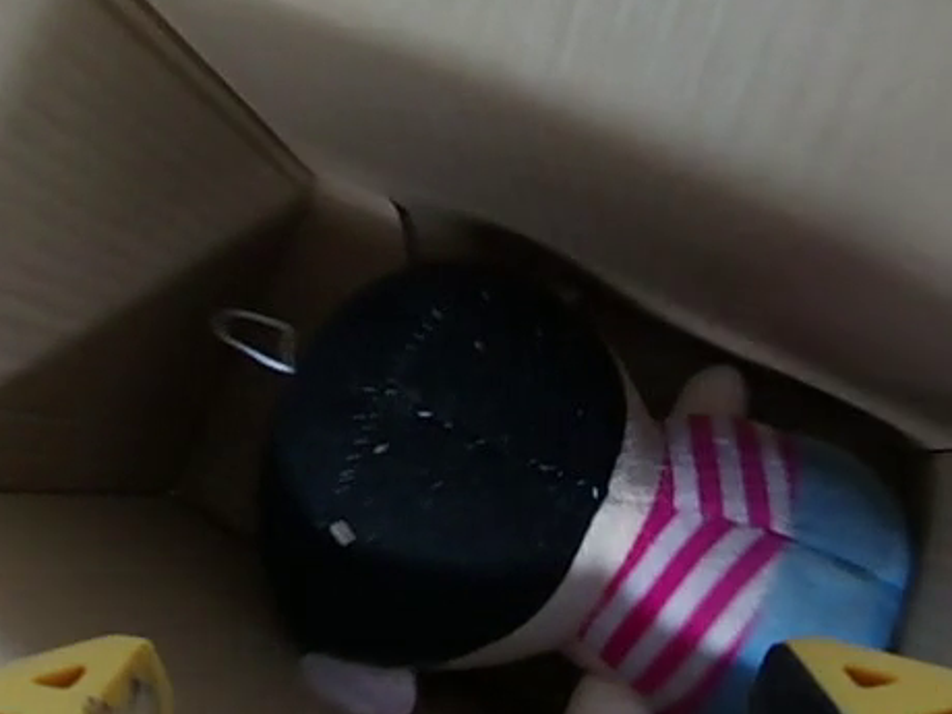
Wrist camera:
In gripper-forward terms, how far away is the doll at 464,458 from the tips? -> 91 mm
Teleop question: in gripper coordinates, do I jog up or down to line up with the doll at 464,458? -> Down
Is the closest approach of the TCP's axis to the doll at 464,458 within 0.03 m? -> No
